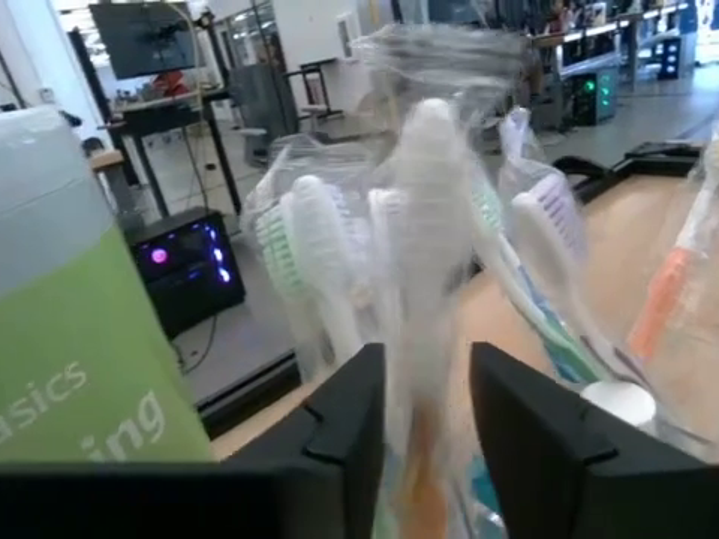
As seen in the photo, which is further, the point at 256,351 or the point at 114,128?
the point at 114,128

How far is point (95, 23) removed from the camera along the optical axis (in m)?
2.442

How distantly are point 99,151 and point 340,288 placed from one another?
2.587 meters

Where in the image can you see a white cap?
(620, 404)

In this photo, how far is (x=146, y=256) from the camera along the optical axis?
2168 mm

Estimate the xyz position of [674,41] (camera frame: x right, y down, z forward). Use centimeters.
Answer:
(318.6, -230.8, 474.7)

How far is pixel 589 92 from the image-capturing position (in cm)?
425.8

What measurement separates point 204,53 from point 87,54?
1384 mm

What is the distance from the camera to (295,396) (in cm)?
34.1

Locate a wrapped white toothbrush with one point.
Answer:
[424, 210]

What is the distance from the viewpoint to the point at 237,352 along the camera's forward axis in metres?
2.023

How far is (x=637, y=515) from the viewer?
0.046m

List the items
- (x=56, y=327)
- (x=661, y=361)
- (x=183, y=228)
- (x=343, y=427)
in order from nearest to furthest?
(x=343, y=427)
(x=56, y=327)
(x=661, y=361)
(x=183, y=228)

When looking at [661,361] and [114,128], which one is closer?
[661,361]

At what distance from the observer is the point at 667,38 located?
4705 mm

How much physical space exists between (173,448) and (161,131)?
2.965m

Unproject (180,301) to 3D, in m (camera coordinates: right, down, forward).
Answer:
(-0.829, 0.150, 2.285)

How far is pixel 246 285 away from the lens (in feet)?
8.641
